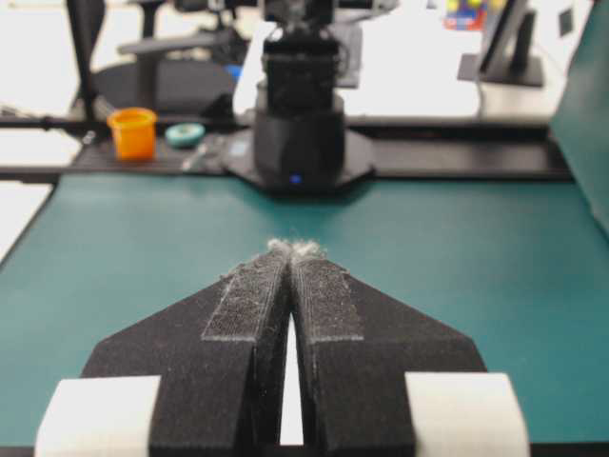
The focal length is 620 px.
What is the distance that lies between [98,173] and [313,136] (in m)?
0.298

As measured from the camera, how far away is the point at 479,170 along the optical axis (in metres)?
0.851

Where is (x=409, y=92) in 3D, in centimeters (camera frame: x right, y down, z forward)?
(18.3, -24.2, 103.8)

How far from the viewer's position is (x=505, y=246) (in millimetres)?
708

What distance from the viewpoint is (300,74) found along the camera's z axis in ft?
2.229

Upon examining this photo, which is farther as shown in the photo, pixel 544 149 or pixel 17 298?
pixel 544 149

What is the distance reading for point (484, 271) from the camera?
66.2 centimetres

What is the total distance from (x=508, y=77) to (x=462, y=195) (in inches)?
17.57

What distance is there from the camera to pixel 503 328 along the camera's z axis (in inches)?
23.06

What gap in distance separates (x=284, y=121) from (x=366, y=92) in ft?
1.146

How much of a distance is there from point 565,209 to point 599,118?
0.419 ft

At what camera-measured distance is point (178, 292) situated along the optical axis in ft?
2.019

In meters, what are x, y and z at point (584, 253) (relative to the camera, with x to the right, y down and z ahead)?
(0.322, 0.019, 0.701)

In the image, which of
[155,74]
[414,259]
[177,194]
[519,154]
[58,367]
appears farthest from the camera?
[155,74]

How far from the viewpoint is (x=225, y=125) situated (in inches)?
36.31

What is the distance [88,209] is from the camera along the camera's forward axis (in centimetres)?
74.3

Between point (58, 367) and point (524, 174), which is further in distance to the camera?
point (524, 174)

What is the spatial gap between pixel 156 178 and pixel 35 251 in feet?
0.667

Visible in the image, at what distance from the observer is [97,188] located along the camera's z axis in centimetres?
78.7

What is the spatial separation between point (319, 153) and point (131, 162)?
265 mm

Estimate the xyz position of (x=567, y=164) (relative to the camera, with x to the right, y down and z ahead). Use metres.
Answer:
(0.376, -0.103, 0.870)

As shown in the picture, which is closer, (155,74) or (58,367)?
(58,367)

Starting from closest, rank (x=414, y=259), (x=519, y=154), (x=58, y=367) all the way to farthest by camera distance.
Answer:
(x=58, y=367) → (x=414, y=259) → (x=519, y=154)
